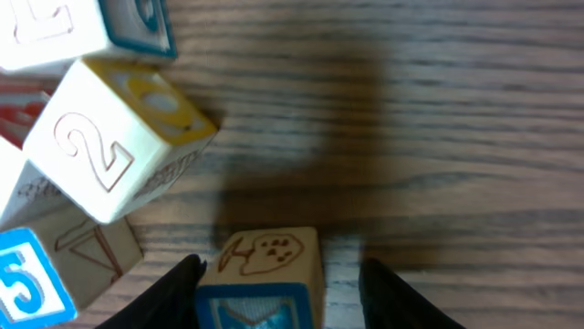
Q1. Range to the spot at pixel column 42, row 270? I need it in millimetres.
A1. I'd say 83 millimetres.

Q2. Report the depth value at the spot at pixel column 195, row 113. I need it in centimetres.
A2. Roughly 9.2 centimetres.

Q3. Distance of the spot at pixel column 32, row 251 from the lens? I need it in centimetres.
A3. The depth is 8.2 centimetres.

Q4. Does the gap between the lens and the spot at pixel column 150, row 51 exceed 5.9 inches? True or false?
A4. False.

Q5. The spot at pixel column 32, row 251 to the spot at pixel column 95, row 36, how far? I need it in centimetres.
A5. Around 6.2 centimetres, point to point.

